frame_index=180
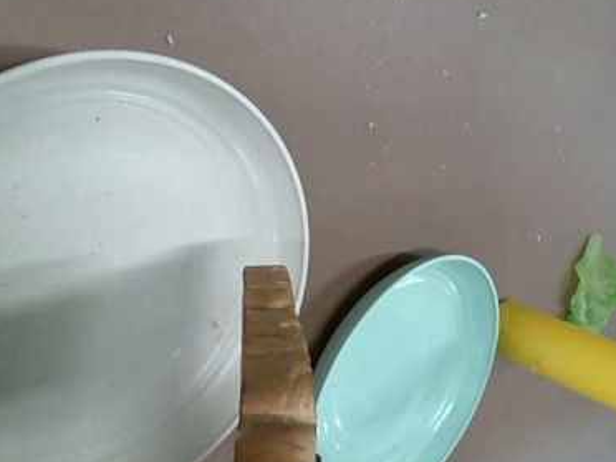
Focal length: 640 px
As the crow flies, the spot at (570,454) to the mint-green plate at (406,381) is 47 centimeters.
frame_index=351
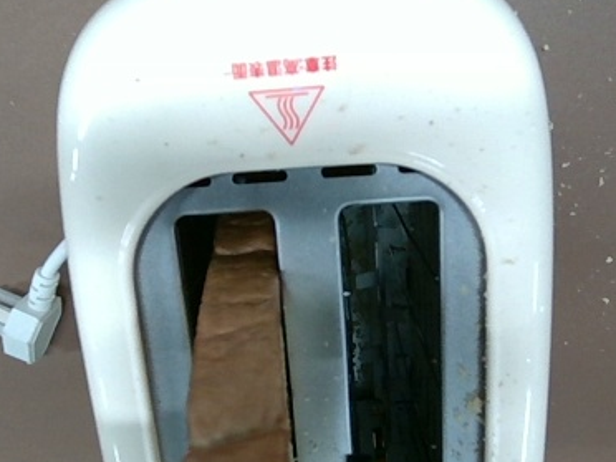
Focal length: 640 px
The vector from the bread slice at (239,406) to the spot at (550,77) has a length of 25 centimeters.
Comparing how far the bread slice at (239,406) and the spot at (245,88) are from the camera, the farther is the spot at (245,88).
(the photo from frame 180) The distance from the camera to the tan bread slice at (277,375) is 15 centimeters.
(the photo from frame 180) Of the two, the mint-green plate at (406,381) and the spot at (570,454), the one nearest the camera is the mint-green plate at (406,381).
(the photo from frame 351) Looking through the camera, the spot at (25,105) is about 31 centimeters away.
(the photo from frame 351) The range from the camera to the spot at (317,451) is 18 centimeters.
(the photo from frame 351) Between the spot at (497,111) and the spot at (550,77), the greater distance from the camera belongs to the spot at (550,77).
